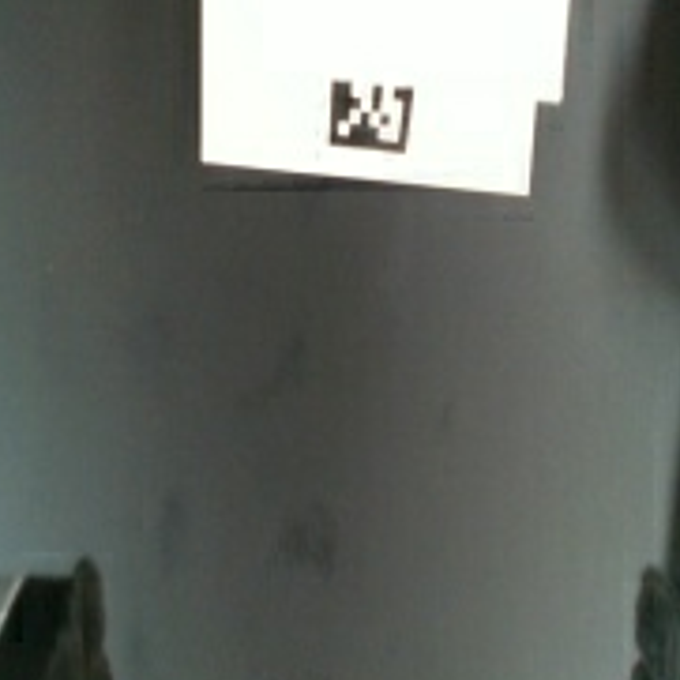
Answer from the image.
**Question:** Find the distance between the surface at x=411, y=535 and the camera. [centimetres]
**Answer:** around 18.1 centimetres

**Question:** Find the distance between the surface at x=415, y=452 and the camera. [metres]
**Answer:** around 0.177 metres

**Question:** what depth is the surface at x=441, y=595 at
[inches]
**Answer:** around 7.2 inches

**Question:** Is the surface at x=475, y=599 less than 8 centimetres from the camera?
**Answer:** no

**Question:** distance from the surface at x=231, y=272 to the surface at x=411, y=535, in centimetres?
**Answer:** around 7.0 centimetres

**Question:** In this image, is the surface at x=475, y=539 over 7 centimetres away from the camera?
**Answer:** yes

